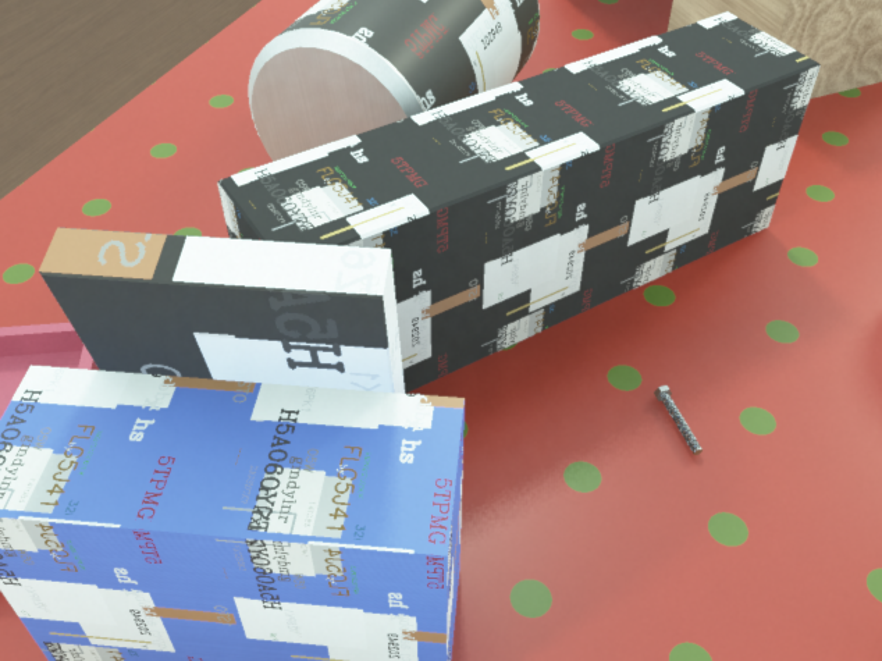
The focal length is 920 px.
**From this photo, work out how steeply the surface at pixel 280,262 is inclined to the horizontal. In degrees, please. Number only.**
11

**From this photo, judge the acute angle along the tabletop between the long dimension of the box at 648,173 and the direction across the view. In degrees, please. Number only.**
32

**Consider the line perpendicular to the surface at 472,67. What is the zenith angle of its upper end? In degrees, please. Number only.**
69

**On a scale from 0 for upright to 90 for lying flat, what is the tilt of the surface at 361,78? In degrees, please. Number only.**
0

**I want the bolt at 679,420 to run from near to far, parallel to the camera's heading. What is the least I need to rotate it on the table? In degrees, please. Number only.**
16

